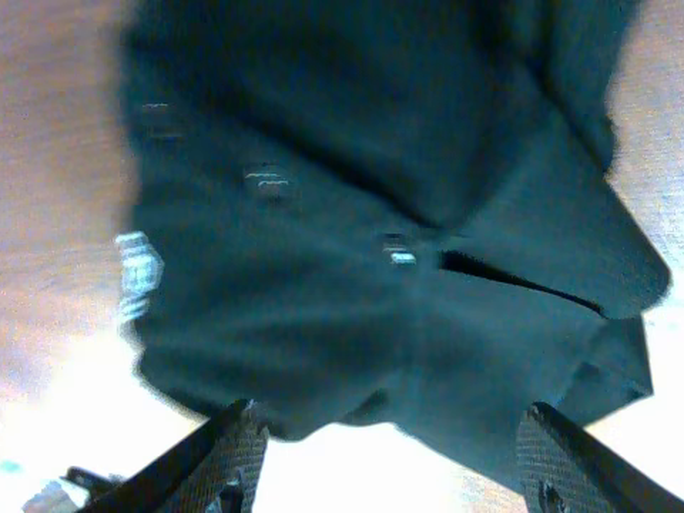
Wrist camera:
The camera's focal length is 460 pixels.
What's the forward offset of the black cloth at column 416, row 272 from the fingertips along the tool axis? Roughly 11 cm ahead of the tips.
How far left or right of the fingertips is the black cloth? It comes to 1 cm to the right.
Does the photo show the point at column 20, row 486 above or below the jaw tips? In the photo, the point at column 20, row 486 is below the jaw tips.
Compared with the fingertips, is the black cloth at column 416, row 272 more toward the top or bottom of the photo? The black cloth at column 416, row 272 is closer to the top edge than the fingertips.
